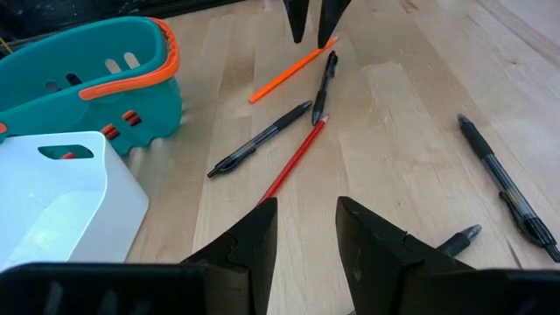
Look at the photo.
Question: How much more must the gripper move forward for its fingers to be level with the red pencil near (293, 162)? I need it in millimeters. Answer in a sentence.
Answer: Looking down the gripper's axis, the fingertips are behind the red pencil near (293, 162) by 165 mm.

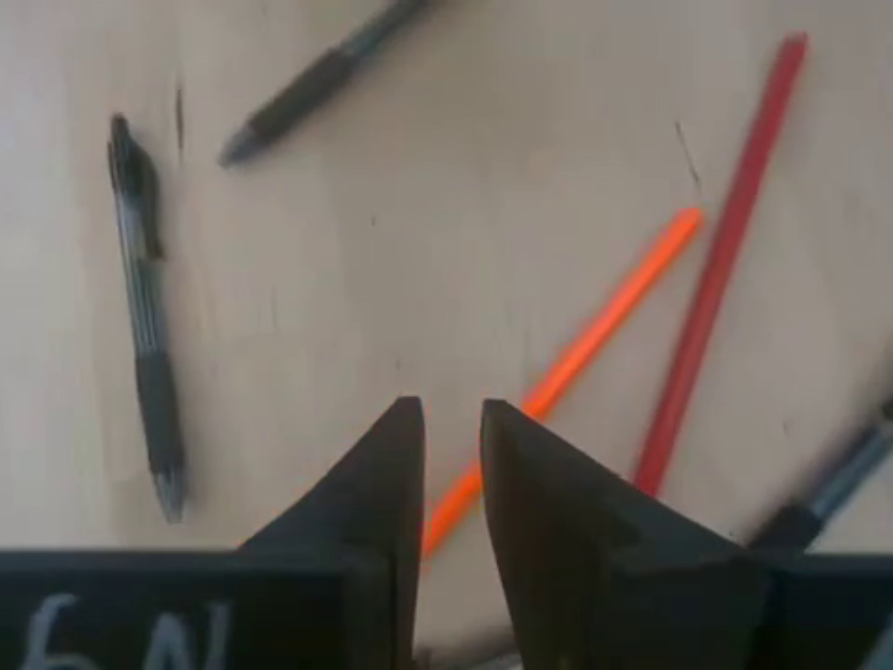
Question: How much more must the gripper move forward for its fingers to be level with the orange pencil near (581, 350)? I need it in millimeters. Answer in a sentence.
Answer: Looking down the gripper's axis, the fingertips are behind the orange pencil near (581, 350) by 69 mm.

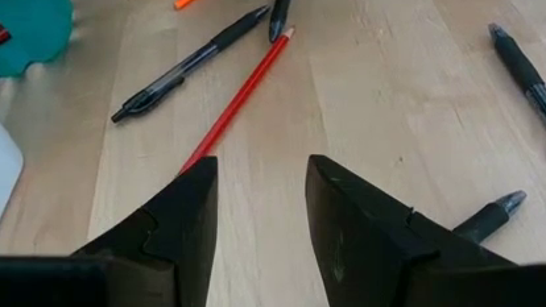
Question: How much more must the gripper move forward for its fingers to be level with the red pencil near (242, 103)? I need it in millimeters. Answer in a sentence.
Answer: Looking down the gripper's axis, the fingertips are behind the red pencil near (242, 103) by 163 mm.

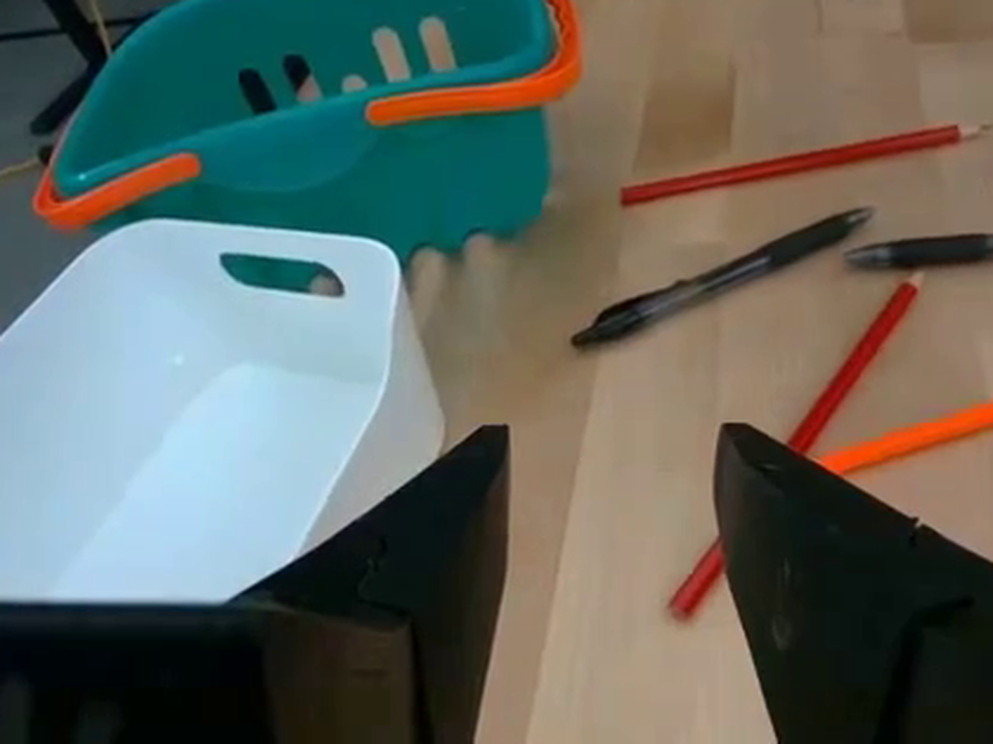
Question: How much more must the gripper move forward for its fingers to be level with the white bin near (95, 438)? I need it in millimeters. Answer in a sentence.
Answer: Looking down the gripper's axis, the fingertips are behind the white bin near (95, 438) by 161 mm.

